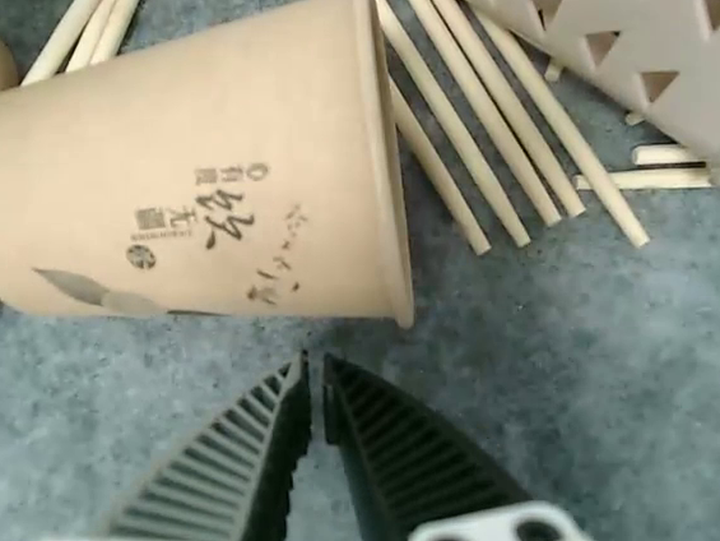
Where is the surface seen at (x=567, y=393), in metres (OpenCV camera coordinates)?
(0.058, 0.035, 0.164)

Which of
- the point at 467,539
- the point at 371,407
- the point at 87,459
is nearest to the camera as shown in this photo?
the point at 467,539

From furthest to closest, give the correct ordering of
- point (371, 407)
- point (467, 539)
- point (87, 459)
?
point (87, 459)
point (371, 407)
point (467, 539)

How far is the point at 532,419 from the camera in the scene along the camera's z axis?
163 millimetres

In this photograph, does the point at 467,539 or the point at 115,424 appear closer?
the point at 467,539

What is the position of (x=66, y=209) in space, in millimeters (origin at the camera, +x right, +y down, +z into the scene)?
(-58, -12, 114)

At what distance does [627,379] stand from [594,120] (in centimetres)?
7.8

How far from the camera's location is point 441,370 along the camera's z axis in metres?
0.164

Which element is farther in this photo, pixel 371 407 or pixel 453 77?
pixel 453 77

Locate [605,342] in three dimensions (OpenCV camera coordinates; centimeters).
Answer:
(7.0, 2.0, 16.6)

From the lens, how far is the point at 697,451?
0.160m

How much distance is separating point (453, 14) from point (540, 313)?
94 mm

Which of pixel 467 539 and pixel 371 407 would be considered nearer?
pixel 467 539

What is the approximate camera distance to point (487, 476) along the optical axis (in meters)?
0.088

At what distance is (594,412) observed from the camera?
163 millimetres

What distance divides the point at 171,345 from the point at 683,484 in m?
0.145

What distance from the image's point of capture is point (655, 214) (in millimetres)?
171

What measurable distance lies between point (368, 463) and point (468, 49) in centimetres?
13.2

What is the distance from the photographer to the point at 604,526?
0.157m

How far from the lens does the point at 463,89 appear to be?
0.579 feet

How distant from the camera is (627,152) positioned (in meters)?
0.176

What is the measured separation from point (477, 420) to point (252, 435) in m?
0.082
